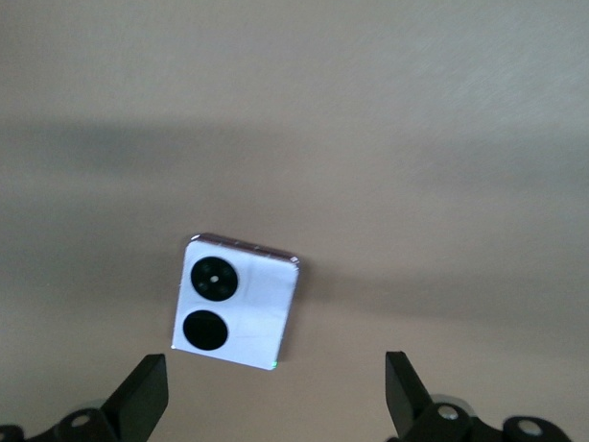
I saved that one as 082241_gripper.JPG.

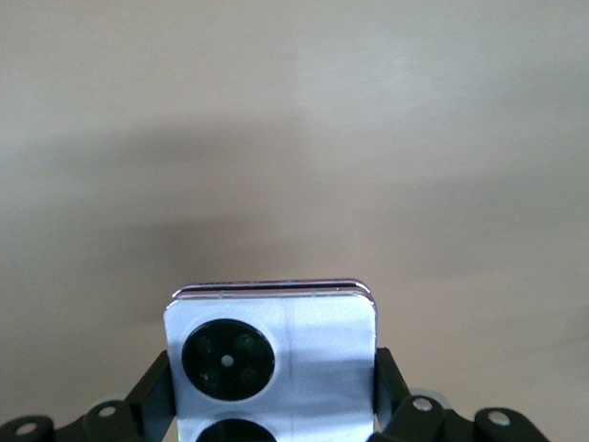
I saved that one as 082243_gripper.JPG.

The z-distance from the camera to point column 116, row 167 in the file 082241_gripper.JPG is 241 millimetres.
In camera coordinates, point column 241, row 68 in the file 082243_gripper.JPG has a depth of 292 millimetres.
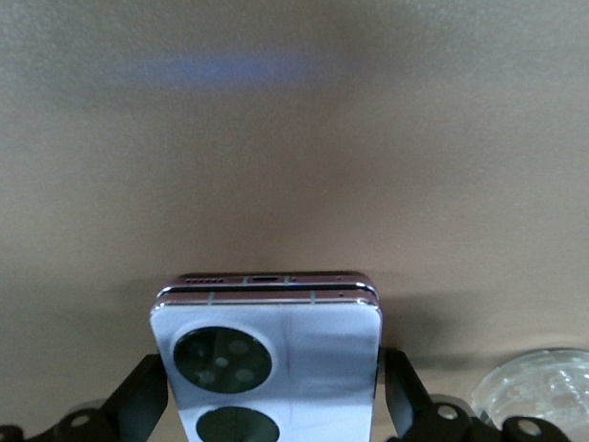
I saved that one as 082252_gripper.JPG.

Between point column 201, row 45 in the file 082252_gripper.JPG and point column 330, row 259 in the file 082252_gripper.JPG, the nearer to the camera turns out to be point column 201, row 45 in the file 082252_gripper.JPG.
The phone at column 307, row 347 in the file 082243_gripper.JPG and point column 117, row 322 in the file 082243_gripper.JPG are 281 millimetres apart.
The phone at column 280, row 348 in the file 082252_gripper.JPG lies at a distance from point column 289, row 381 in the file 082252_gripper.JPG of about 16 millimetres.
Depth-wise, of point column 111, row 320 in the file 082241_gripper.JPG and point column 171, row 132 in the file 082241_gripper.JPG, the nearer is point column 171, row 132 in the file 082241_gripper.JPG.
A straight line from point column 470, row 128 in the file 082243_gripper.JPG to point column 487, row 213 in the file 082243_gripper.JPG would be 79 millimetres long.
